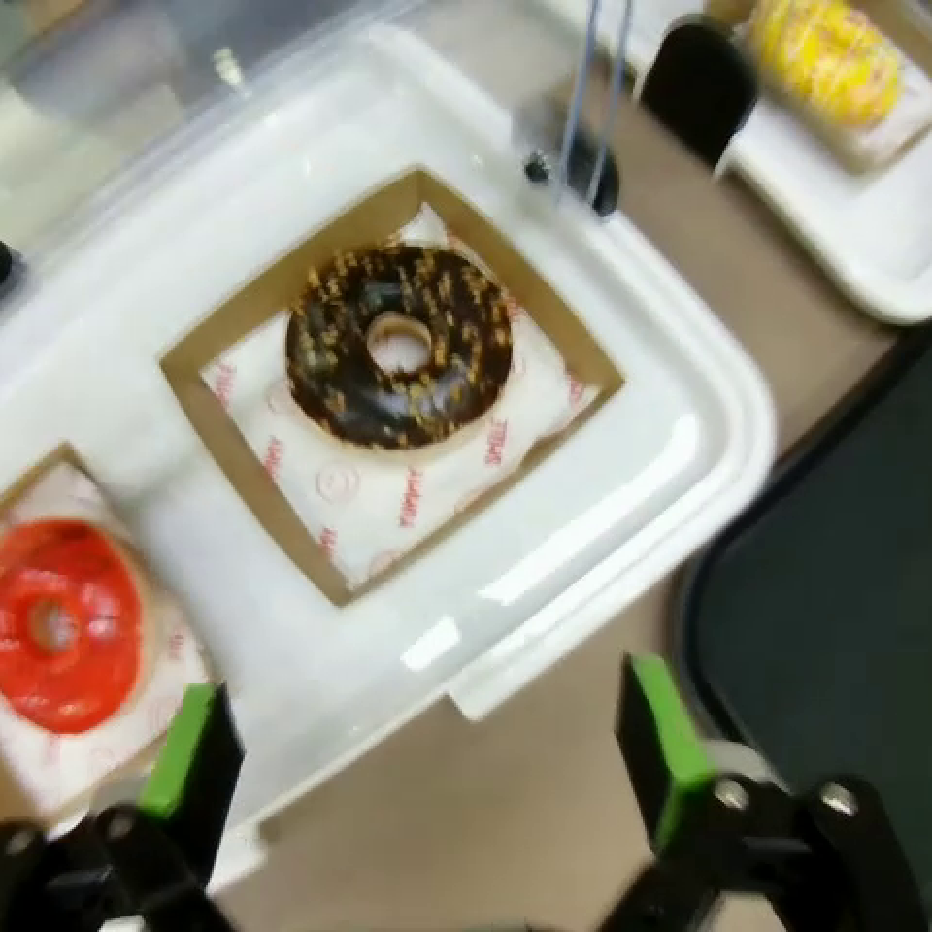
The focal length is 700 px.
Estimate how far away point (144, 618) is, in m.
0.273
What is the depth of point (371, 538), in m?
0.292
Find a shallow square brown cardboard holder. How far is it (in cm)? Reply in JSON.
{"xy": [393, 204], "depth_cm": 29.2}
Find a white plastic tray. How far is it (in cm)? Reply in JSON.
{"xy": [61, 369], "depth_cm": 32.9}
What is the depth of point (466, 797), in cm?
27.5
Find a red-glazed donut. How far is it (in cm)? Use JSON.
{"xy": [61, 626], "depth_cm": 28.4}
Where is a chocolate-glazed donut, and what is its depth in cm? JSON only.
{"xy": [432, 292], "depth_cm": 27.2}
